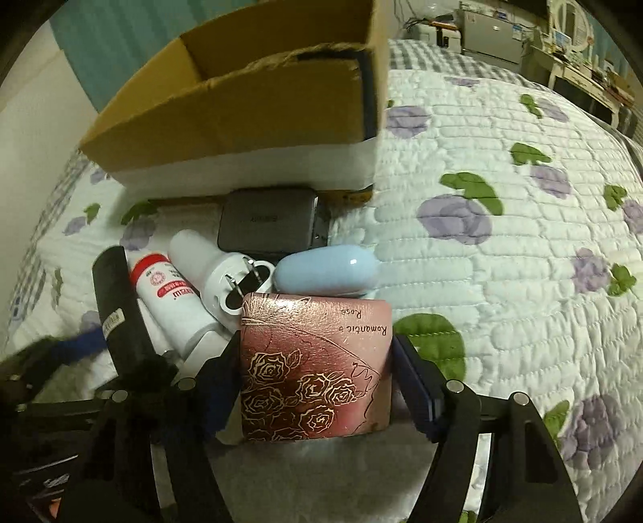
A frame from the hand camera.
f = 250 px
So how far away from us is the surface at (167, 316) in this picture?
roughly 12.7 centimeters
Let me know the depth of the surface at (278, 183).
roughly 13.8 centimeters
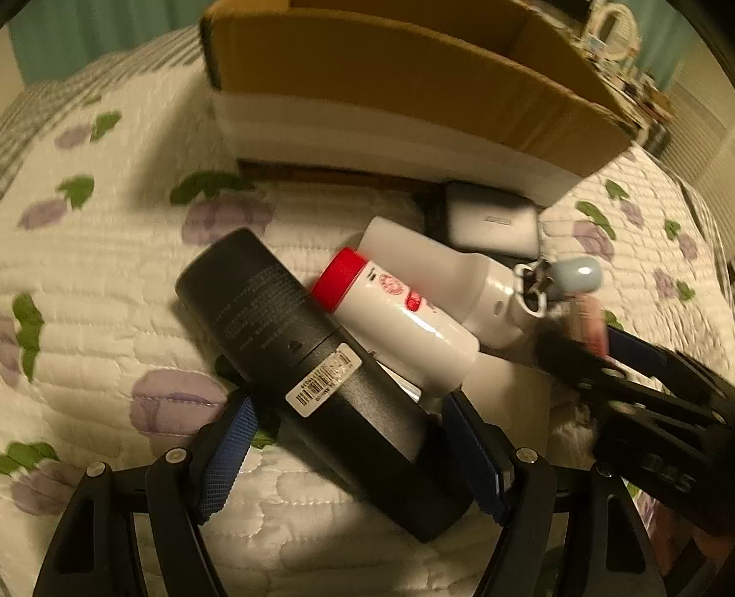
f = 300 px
So how far away from us is the surface at (143, 433) in this picture?
roughly 8.7 centimeters
Let me know the depth of the surface at (132, 293).
roughly 10.6 centimeters
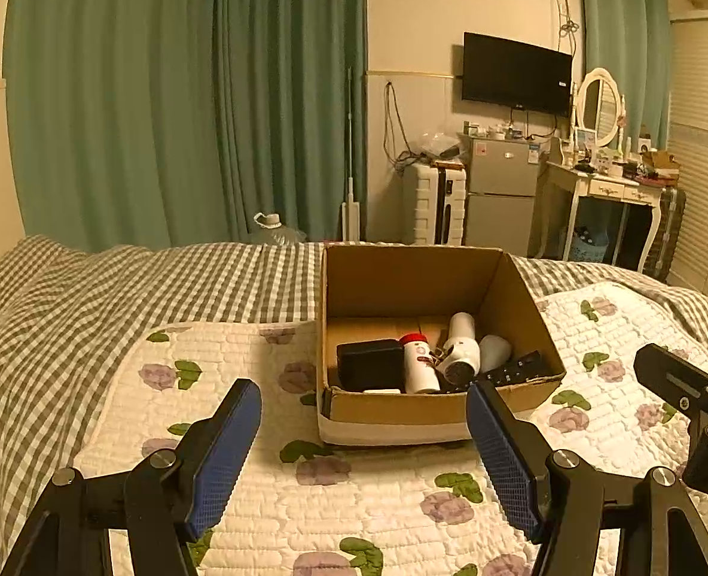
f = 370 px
So how far away from us is the surface at (612, 32) in this picture?
roughly 151.6 centimeters
Let me know the depth of the surface at (166, 185).
roughly 147.1 centimeters
